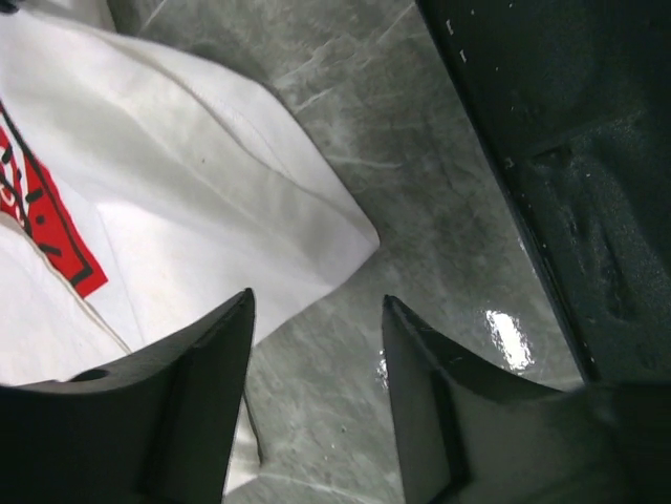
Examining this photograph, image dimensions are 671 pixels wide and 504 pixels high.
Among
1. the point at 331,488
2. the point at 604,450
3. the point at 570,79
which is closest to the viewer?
the point at 604,450

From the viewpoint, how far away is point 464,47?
14.3cm

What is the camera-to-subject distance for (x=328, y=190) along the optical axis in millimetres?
182

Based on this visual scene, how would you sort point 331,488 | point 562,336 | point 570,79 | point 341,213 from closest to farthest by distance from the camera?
point 570,79, point 562,336, point 341,213, point 331,488

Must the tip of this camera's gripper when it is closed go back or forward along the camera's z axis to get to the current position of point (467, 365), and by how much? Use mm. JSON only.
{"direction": "back", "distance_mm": 65}

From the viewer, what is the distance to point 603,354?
150mm

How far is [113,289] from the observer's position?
0.27 m

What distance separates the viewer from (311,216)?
7.45 inches

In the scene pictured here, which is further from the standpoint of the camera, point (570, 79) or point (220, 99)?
point (220, 99)

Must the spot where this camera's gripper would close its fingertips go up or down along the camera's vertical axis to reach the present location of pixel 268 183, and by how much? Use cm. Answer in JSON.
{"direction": "up", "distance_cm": 5.1}

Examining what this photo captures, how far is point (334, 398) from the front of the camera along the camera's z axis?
8.44 inches

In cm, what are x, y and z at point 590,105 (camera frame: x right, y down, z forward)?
(8.2, -4.8, 13.0)

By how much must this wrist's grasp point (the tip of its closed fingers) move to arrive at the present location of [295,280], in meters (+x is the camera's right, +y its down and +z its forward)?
(-0.013, -0.005, 0.051)

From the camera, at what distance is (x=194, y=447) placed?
0.288ft

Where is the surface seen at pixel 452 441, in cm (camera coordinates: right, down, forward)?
(1.8, 2.8, 6.1)

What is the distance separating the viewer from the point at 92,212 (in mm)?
255

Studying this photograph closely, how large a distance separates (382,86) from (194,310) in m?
0.15

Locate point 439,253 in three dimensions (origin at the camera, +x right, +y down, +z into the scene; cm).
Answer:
(4.3, 0.0, 16.9)

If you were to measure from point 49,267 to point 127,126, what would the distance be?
0.17 metres

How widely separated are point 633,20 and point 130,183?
0.19 meters

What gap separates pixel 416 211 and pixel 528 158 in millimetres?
46

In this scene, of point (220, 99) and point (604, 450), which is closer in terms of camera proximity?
point (604, 450)

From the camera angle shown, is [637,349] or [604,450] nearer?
[604,450]

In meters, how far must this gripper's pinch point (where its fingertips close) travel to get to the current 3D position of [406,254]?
0.05

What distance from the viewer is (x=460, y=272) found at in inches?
6.56

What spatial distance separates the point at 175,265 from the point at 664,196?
0.21m
